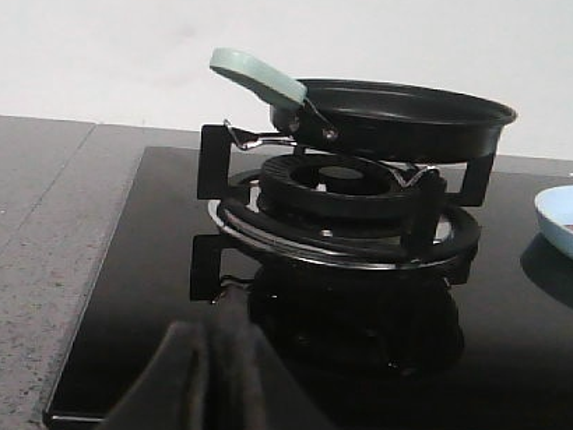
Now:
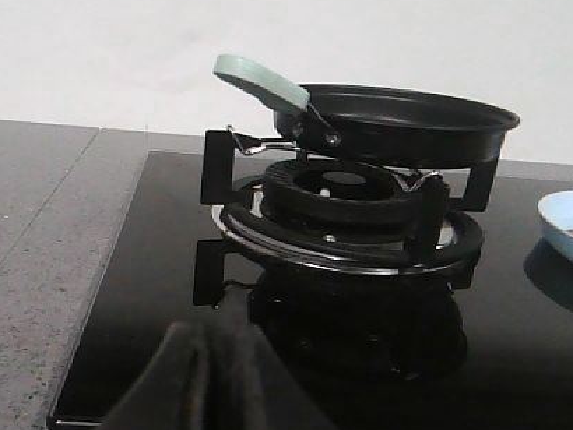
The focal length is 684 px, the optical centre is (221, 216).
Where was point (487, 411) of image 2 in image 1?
[483, 406]
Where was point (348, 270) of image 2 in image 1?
[345, 264]
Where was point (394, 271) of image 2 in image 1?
[392, 266]
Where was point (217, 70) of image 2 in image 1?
[213, 64]
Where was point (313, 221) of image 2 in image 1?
[310, 216]
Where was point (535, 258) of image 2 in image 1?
[532, 253]
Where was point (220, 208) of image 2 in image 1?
[216, 203]
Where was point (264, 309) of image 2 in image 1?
[262, 305]
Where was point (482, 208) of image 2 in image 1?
[479, 203]
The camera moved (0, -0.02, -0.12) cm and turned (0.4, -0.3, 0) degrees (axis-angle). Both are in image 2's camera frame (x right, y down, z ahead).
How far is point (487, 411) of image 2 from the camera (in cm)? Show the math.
Same point in image 1: (483, 406)
Lens distortion: small
Without the rotation = (483, 406) rotated by (-0.4, 0.3, 0) degrees = (488, 412)
Shift in x = 488 - 487 = 1 px, too small to triangulate
Depth by eye ≈ 28.1 cm
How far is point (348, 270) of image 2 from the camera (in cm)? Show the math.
Same point in image 1: (345, 264)
Lens distortion: small
Without the rotation = (345, 264) rotated by (-0.4, 0.3, 0) degrees = (349, 269)
Shift in x = 349 - 348 = 1 px, too small to triangulate
Depth by eye ≈ 39.7 cm
